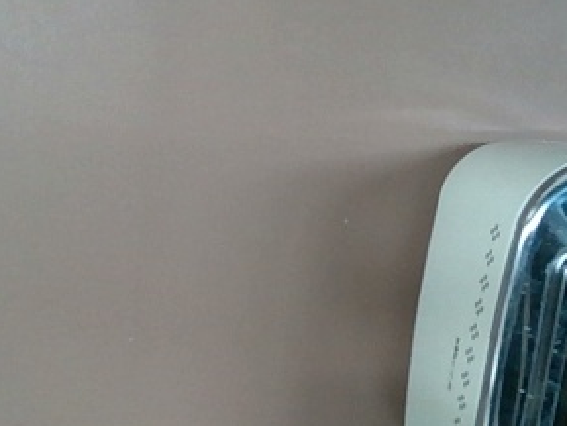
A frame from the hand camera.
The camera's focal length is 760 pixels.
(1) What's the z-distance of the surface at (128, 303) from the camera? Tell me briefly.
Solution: The estimated depth of the surface at (128, 303) from the camera is 21.1 in.
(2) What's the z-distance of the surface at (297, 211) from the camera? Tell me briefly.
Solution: The estimated depth of the surface at (297, 211) from the camera is 21.0 in.
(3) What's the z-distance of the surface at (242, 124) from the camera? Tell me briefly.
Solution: The estimated depth of the surface at (242, 124) from the camera is 20.6 in.
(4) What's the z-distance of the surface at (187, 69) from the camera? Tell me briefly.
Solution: The estimated depth of the surface at (187, 69) from the camera is 20.3 in.
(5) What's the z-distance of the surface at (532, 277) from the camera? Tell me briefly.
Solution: The estimated depth of the surface at (532, 277) from the camera is 14.3 in.
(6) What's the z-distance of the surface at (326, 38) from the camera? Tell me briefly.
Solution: The estimated depth of the surface at (326, 38) from the camera is 20.4 in.
